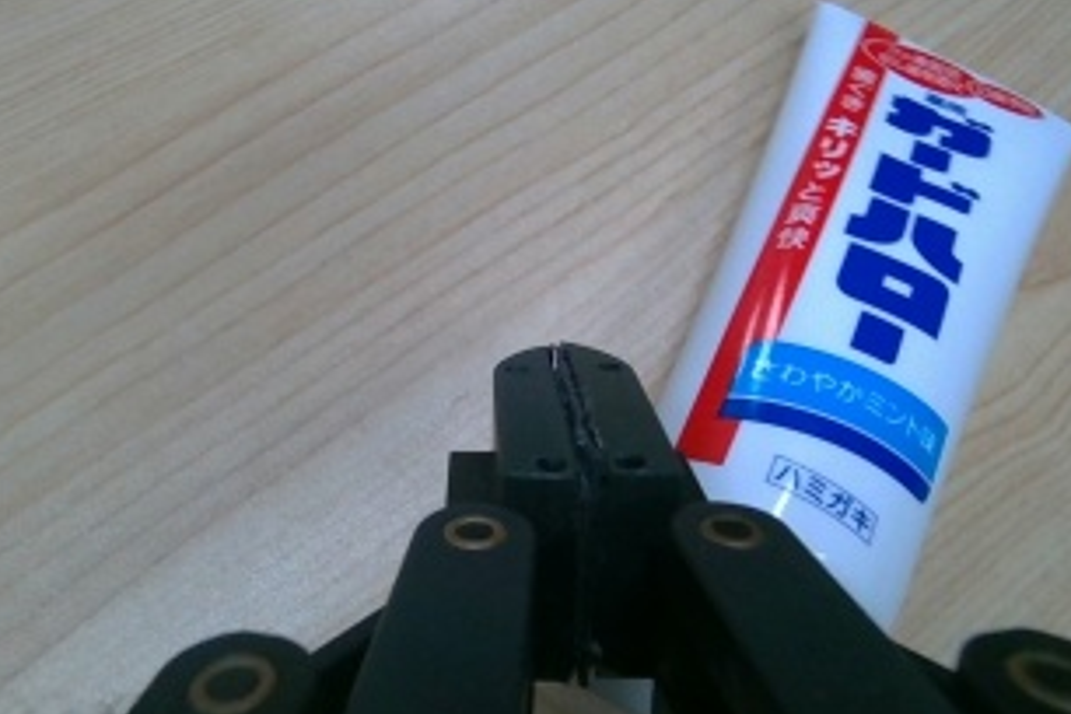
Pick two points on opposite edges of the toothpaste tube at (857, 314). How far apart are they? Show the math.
True span ≈ 4.6 cm
Endpoints: (725, 262), (982, 364)
Apparent span = √((982 - 725)² + (364 - 262)²) = 277 px
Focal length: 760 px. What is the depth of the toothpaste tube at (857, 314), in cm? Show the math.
Depth = focal length × true span / apparent span = 760 × 4.6 / 277 = 12.6 cm
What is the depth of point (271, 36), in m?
0.169
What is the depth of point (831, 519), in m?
0.114
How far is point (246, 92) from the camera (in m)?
0.162
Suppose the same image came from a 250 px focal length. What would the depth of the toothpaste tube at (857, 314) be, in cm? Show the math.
Depth = focal length × true span / apparent span = 250 × 4.6 / 277 = 4.2 cm
